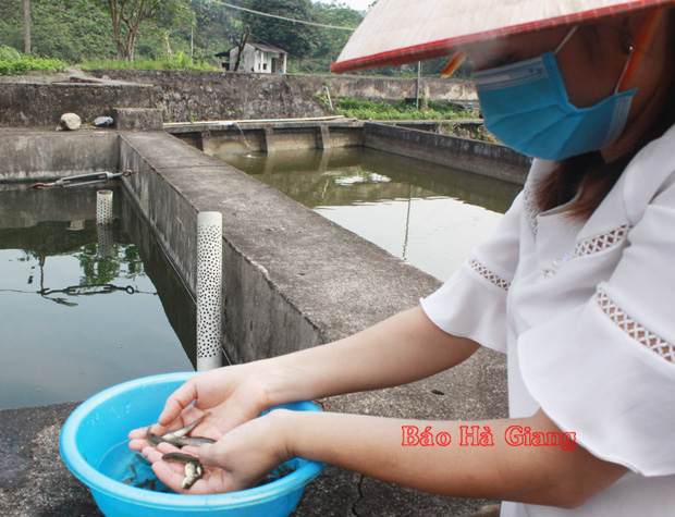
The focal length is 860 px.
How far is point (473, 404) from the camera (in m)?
0.97
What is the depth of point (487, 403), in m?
0.97
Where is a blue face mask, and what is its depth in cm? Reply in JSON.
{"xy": [545, 111], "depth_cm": 79.1}
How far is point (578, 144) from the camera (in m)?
0.79
